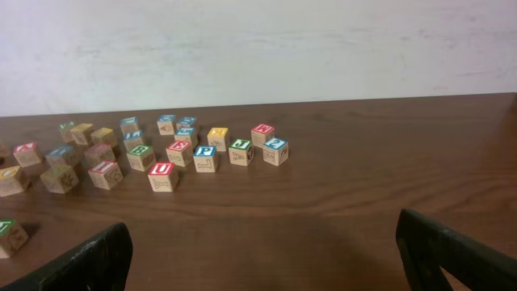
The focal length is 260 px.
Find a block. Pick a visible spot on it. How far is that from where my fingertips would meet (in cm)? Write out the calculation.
Where the fingertips would meet: pixel (255, 240), depth: about 9.5 cm
Block: pixel (162, 176), depth: about 35.9 cm
Forward = object depth - fingertip depth = 35.9 - 9.5 = 26.4 cm
Right of the fingertips: about -12.7 cm
Down from the fingertips: about 1.0 cm
Total distance = sqrt(forward^2 + right^2 + down^2) = sqrt(26.4^2 + (-12.7)^2 + 1.0^2) = 29.3 cm
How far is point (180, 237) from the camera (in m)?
0.304
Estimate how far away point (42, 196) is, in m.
0.382
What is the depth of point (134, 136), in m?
0.458
